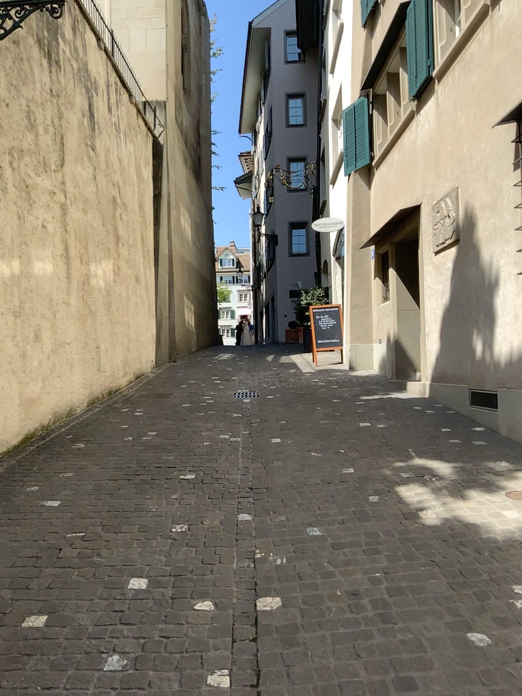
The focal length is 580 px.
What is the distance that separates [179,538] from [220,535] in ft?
0.78

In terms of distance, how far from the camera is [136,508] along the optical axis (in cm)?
384

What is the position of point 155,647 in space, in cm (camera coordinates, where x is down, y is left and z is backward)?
(124, 44, -239)

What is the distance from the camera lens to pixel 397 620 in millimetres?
2521

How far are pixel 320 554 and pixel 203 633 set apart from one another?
883mm

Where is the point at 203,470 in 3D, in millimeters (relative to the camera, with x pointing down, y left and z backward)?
(992, 464, -4629)

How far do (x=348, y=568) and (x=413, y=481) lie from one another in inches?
56.2

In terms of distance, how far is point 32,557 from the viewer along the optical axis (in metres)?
3.15

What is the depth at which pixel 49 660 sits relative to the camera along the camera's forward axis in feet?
7.50

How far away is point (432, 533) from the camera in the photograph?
337cm

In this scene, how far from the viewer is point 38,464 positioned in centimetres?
479

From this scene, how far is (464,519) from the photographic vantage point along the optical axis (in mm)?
3559

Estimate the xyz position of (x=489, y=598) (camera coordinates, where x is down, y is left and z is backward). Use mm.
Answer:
(1160, -1046, -2670)

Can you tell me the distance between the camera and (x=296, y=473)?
453 cm

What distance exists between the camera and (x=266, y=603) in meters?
2.70
